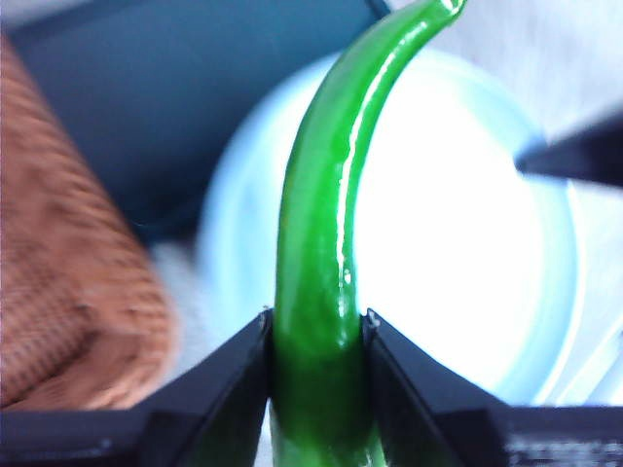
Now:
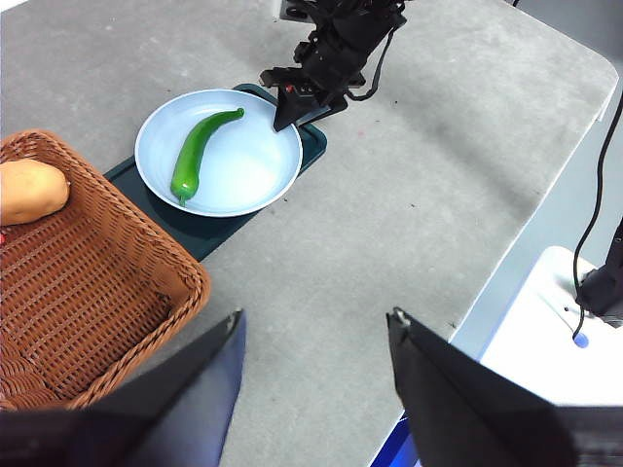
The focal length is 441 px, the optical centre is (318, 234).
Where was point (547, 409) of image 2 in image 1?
on the gripper
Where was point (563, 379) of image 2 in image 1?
out of view
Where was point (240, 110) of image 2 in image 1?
out of view
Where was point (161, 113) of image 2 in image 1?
out of view
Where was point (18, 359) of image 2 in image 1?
out of view
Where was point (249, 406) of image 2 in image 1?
out of view
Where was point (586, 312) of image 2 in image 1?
out of view
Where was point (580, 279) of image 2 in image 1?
out of view
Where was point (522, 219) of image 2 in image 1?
out of view
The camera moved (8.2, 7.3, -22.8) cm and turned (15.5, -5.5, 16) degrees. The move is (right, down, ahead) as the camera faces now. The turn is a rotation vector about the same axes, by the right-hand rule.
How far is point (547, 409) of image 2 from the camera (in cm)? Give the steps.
In image 1: it moves with the camera, so can't triangulate
Depth by eye ≈ 5.9 cm
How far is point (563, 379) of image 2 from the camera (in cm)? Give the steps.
In image 1: out of view, so can't triangulate
Depth by eye ≈ 47.9 cm
